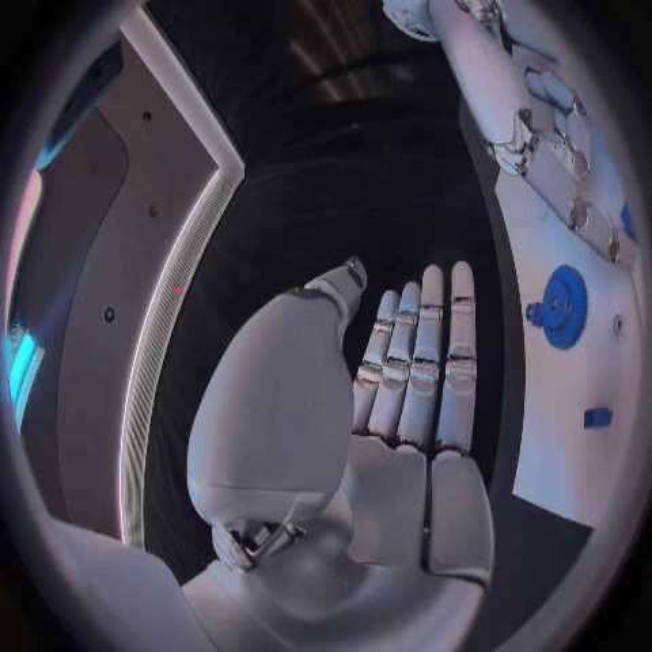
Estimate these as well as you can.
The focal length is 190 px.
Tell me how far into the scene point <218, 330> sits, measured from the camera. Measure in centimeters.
63.2 cm
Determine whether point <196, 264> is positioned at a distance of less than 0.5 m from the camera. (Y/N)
N
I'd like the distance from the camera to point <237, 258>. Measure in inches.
28.6 in
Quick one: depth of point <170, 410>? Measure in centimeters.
64.1 cm
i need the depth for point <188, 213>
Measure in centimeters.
94.3 cm
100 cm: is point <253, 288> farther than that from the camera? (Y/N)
N
